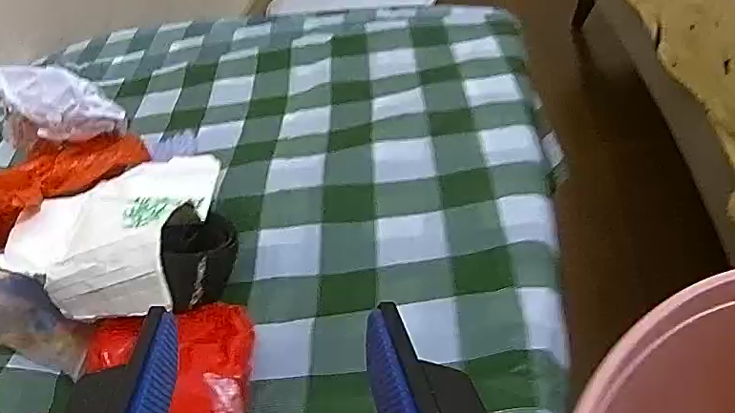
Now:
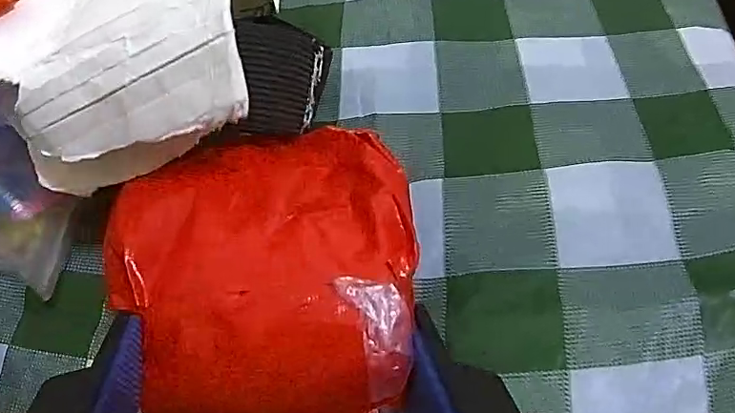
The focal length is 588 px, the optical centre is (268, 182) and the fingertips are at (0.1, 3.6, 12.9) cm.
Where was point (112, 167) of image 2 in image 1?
[102, 317]
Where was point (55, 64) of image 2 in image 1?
[67, 267]
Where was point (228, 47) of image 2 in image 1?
[160, 278]
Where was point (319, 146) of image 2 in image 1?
[209, 313]
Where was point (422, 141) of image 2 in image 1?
[304, 294]
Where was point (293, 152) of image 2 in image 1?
[196, 315]
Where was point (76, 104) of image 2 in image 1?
[80, 291]
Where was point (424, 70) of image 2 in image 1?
[312, 245]
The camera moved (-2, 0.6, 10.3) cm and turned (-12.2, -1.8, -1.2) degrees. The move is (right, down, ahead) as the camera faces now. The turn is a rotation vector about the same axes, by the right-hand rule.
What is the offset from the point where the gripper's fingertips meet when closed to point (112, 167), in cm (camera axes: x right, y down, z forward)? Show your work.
Same point in image 1: (102, 317)
Lens distortion: too large to triangulate
Estimated depth ~ 13.5 cm
Right of the camera = (x - centre x) * depth / focal length = (112 - 268) * 13.5 / 588 = -3.6 cm
Down from the camera = (y - centre y) * depth / focal length = (167 - 182) * 13.5 / 588 = -0.3 cm
From the fingertips = (right, down, depth) - fingertips = (-3.6, -0.3, 13.5) - (0.1, 3.6, 12.9) = (-3.7, -3.9, 0.6) cm
If I closed now, would that point be between the fingertips? no
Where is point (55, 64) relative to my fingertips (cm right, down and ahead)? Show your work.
Same point in image 1: (67, 267)
Lens distortion: too large to triangulate
Estimated depth ~ 12.3 cm
Right of the camera ~ -4.7 cm
Down from the camera ~ -2.6 cm
From the fingertips = (right, down, depth) - fingertips = (-4.7, -2.6, 12.3) - (0.1, 3.6, 12.9) = (-4.8, -6.2, -0.6) cm
If I closed now, would that point be between the fingertips? no
